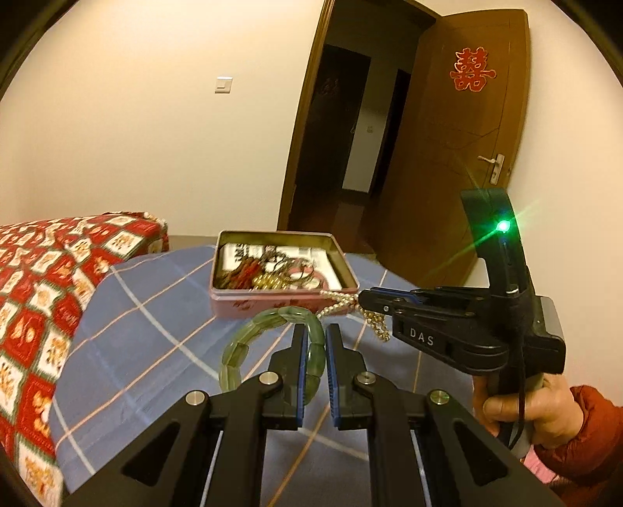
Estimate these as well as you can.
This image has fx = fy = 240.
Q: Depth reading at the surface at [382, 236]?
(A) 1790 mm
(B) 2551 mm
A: A
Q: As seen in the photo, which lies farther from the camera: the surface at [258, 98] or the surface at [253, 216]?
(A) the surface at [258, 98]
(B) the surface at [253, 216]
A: B
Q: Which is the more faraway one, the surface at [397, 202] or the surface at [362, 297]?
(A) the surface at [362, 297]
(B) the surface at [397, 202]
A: B
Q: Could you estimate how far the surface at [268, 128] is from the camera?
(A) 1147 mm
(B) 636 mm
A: A
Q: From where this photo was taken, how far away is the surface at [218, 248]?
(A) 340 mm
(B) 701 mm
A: A
